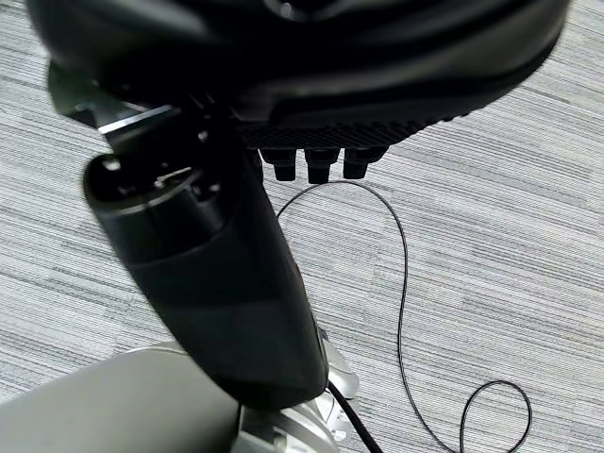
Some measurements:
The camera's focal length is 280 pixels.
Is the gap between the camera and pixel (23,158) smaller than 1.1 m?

Yes

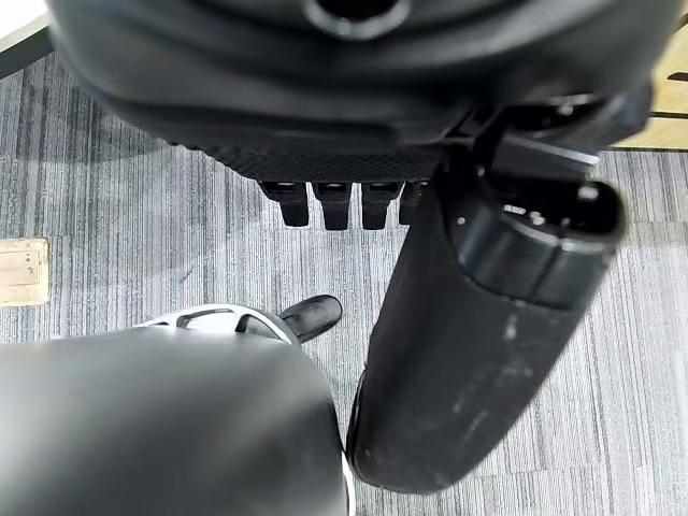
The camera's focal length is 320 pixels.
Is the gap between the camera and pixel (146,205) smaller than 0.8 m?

Yes

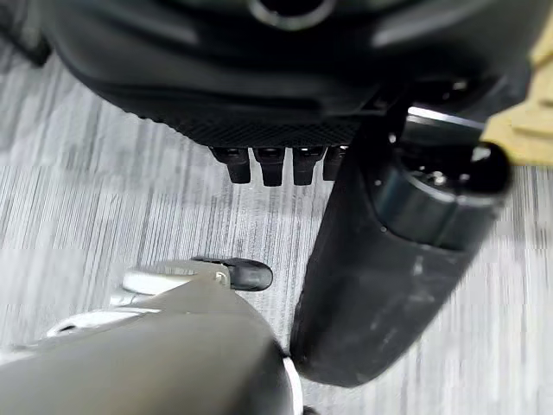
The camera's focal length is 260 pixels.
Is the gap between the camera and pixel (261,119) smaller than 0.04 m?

No

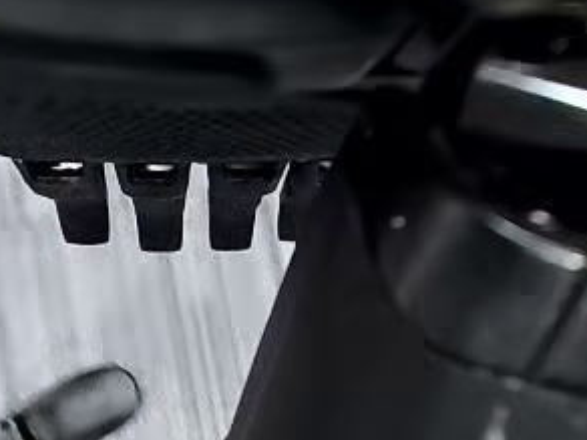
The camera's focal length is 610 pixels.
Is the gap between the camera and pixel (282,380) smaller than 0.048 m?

No

